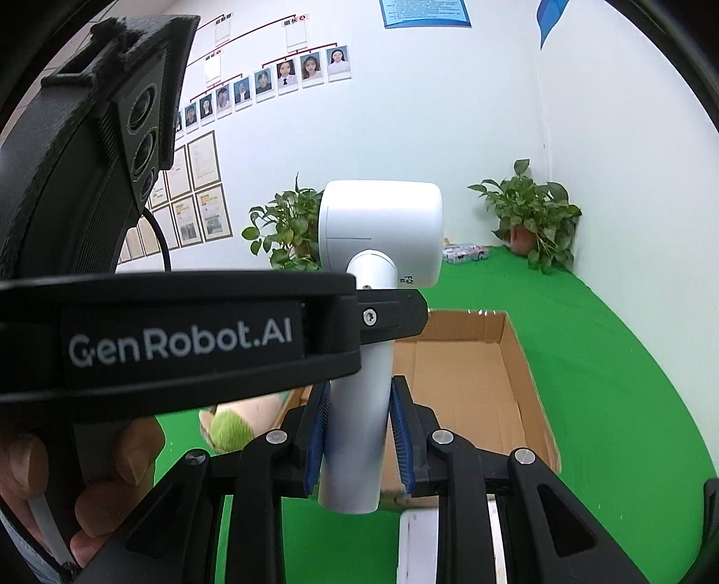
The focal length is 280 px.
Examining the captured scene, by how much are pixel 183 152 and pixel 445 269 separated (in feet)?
5.210

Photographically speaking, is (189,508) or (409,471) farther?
(409,471)

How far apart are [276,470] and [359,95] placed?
1331mm

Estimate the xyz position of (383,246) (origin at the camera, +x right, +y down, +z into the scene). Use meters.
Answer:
(0.010, -0.028, 0.117)

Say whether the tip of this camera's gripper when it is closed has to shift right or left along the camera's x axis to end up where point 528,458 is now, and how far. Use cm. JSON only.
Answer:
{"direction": "right", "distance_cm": 5.1}

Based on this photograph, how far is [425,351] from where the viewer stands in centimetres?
53.2

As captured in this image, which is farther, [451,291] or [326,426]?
[451,291]

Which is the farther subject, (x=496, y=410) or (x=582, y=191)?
(x=582, y=191)

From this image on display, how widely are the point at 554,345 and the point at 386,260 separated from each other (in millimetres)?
578

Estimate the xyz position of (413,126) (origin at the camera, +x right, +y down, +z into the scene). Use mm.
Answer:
(229, -790, 984)

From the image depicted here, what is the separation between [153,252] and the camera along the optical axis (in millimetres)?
1578

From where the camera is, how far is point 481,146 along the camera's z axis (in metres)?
0.959

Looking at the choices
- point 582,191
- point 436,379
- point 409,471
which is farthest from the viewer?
point 582,191

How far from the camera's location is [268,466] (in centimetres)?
6.5

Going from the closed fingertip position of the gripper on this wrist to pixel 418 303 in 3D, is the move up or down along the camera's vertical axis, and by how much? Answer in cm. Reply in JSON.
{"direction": "up", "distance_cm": 3.9}

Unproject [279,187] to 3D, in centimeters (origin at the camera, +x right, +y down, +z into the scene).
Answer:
(-39.6, -60.6, 123.1)

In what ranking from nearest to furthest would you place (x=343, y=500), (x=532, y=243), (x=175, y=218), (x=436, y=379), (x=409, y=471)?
(x=409, y=471)
(x=343, y=500)
(x=436, y=379)
(x=532, y=243)
(x=175, y=218)

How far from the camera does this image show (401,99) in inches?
36.60

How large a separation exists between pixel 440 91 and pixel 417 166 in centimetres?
38.1

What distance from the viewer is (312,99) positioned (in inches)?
39.01

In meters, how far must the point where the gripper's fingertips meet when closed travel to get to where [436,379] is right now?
0.369

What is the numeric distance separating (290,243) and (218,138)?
0.840 m

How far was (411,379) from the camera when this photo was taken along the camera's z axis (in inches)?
18.61

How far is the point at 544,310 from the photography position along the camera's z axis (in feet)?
2.062

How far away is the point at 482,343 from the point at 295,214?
2.896ft

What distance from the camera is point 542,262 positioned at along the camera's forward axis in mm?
847

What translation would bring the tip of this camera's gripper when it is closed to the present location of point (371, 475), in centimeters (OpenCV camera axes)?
(0.4, 3.2, -2.9)
